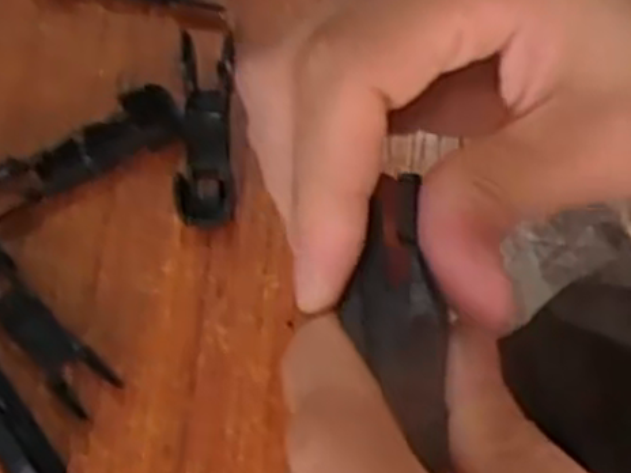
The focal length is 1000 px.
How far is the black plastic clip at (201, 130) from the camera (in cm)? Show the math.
Endpoints: (190, 36), (189, 225)
True size ≈ 5.1 cm
Size in the image = √((190 - 189)² + (225 - 36)²) = 189 px
Depth = focal length · true size / size in the image = 1000 · 5.1 / 189 = 27.0 cm
